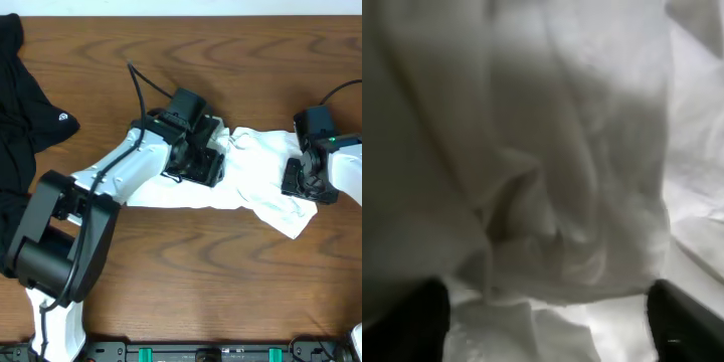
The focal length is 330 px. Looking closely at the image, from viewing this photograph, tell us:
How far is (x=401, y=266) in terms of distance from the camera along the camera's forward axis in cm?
9.6

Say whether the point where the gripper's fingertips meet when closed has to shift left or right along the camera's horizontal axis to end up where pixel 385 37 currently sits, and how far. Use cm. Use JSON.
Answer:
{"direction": "left", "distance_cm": 4.0}

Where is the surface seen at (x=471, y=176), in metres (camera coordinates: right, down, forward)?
(-0.020, -0.001, 0.093)

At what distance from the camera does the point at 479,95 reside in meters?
0.087

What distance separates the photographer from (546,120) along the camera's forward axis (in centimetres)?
9.3

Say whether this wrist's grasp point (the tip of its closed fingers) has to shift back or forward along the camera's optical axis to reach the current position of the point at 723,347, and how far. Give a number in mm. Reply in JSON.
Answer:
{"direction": "back", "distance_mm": 35}

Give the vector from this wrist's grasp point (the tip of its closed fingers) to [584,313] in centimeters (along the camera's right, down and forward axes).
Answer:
(1.4, 1.5, 2.4)

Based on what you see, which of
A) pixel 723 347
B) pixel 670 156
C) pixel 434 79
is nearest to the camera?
pixel 723 347

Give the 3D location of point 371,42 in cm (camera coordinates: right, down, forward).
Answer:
(-4.2, -3.4, 8.1)

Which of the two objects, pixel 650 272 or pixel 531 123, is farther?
pixel 650 272

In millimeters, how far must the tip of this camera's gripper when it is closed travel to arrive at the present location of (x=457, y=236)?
31

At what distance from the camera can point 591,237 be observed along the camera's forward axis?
4.18 inches

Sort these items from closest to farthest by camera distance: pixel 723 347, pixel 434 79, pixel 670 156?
pixel 723 347 → pixel 434 79 → pixel 670 156

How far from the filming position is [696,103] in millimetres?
110

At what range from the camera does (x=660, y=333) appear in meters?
0.086

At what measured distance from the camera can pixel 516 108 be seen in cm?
9.1

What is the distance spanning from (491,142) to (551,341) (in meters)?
0.076

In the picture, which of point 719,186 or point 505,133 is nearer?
point 505,133

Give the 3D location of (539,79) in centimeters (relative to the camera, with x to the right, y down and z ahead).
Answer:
(-0.1, -2.8, 9.0)

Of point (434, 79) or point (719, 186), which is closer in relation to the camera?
point (434, 79)

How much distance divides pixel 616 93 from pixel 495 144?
0.126 feet

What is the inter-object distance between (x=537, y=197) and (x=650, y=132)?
4.1 cm

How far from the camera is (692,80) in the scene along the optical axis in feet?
0.356

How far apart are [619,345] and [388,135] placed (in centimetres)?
11.5

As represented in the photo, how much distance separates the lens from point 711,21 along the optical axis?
0.350 ft

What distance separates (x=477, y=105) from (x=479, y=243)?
41 mm

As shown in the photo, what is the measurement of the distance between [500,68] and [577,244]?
0.191 ft
